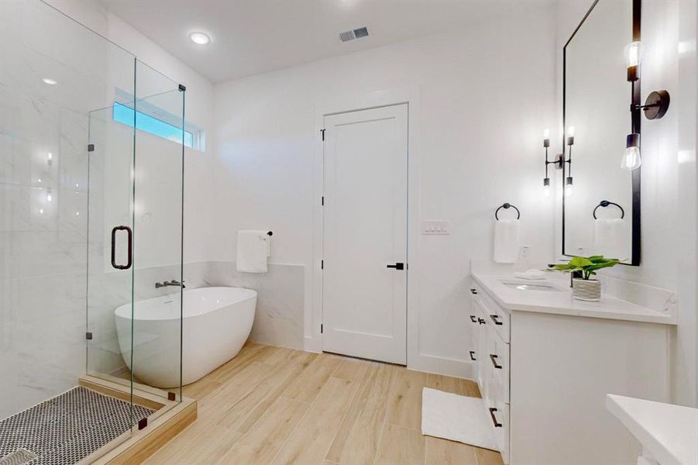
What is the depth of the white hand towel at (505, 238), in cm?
215.0
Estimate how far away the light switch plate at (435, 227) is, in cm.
240.6
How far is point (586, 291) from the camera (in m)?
1.35
